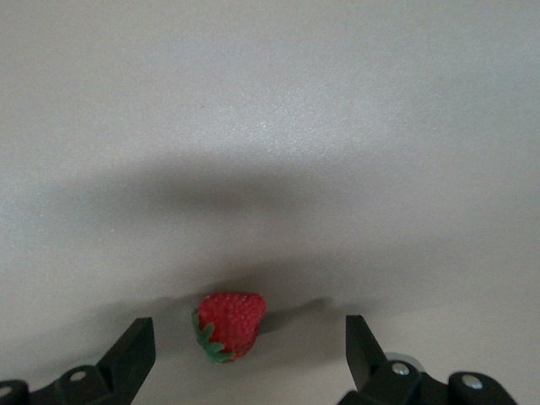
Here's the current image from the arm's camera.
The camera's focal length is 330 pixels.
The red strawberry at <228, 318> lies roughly 0.016m from the fingertips.
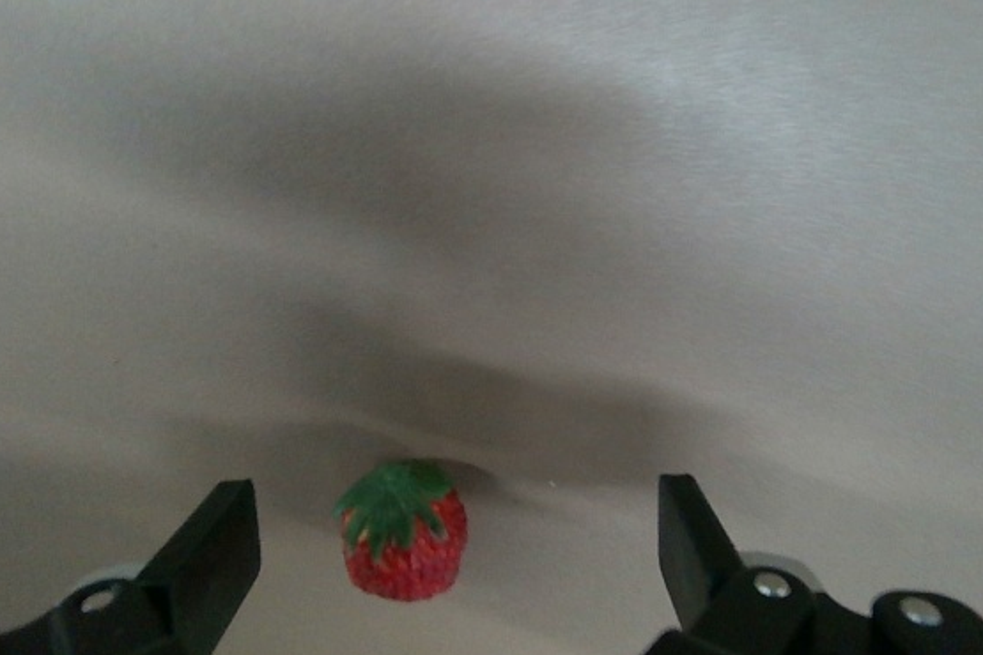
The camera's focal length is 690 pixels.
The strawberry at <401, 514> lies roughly 0.014m from the fingertips.
